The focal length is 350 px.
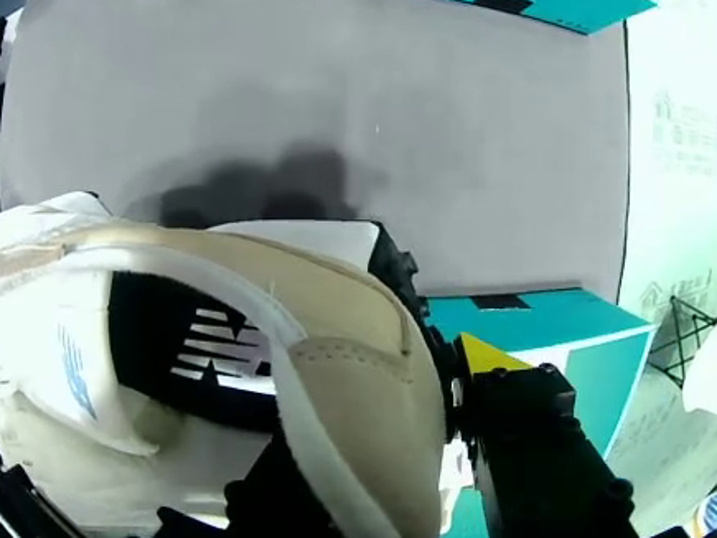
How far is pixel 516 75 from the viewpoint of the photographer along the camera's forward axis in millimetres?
326

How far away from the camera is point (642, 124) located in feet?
3.552

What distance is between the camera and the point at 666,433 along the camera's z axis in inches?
66.48

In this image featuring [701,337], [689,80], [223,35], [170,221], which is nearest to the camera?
[223,35]

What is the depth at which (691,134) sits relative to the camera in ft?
3.585

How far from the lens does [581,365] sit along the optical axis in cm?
39.4

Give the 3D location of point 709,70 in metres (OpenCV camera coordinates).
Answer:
(1.997, -1.079, 0.980)

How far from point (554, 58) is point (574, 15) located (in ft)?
0.211

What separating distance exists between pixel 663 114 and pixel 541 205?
5.019 ft

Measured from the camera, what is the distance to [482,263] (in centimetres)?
38.9

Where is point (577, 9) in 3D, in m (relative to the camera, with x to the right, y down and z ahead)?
(0.229, -0.280, 0.246)

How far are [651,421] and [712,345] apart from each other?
0.940 meters

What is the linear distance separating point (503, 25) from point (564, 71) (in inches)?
3.89

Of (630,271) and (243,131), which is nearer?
(243,131)

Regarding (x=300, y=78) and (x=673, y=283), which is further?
(x=673, y=283)

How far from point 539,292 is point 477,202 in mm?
145

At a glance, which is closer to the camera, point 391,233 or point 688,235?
point 391,233

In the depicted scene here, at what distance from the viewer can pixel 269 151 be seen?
1.133ft

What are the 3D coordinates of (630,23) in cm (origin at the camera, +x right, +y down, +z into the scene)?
(122.1, -110.6, 94.1)

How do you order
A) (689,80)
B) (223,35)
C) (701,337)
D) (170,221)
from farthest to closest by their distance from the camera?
(701,337)
(689,80)
(170,221)
(223,35)

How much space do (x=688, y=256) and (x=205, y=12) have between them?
2.215 metres

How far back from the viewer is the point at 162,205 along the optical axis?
35.7 centimetres

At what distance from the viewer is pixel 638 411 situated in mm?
1554
